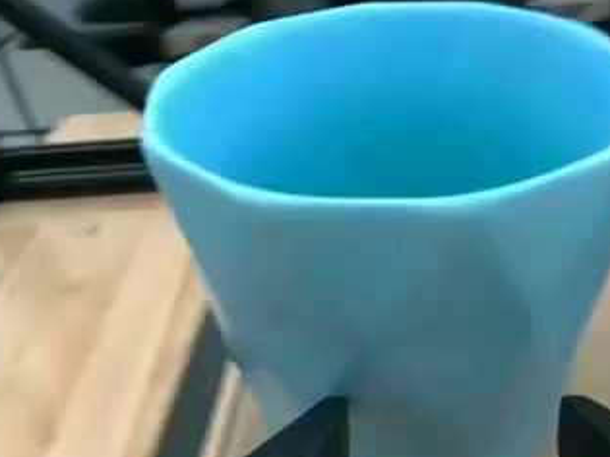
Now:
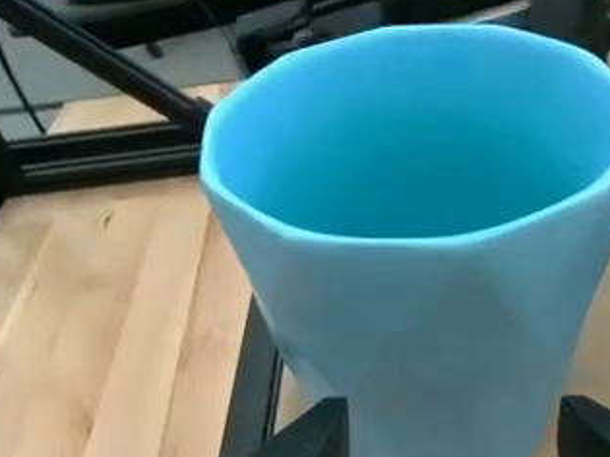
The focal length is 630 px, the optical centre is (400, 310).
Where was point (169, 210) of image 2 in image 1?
[159, 223]
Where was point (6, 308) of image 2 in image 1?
out of view
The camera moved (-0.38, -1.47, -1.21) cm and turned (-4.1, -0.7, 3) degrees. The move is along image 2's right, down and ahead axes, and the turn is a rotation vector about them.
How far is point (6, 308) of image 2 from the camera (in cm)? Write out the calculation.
In image 1: out of view, so can't triangulate
Estimated depth ≈ 47.2 cm
